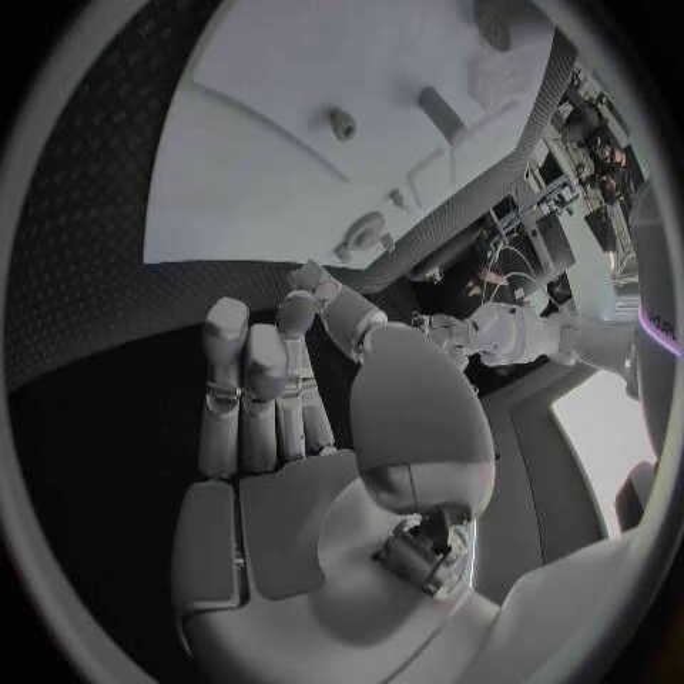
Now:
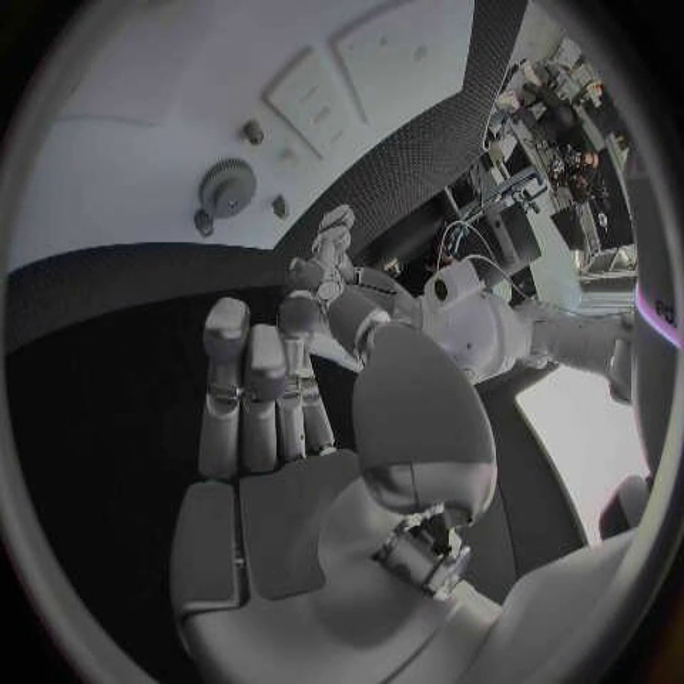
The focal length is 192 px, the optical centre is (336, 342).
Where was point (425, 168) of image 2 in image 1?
[478, 200]
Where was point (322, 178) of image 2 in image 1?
[414, 219]
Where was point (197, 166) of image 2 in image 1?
[354, 211]
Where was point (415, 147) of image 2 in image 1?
[476, 189]
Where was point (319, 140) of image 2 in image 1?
[424, 197]
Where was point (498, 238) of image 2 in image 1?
[534, 247]
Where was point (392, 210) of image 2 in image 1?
[448, 232]
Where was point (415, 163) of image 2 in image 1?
[473, 198]
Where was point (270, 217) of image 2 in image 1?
[373, 246]
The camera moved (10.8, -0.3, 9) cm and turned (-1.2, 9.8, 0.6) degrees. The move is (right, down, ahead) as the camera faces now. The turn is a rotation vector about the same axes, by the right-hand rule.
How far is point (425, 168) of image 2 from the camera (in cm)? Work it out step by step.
In image 1: (478, 200)
Lens distortion: too large to triangulate
Depth: about 33.3 cm
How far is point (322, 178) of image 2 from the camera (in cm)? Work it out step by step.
In image 1: (414, 219)
Lens distortion: too large to triangulate
Depth: about 23.9 cm
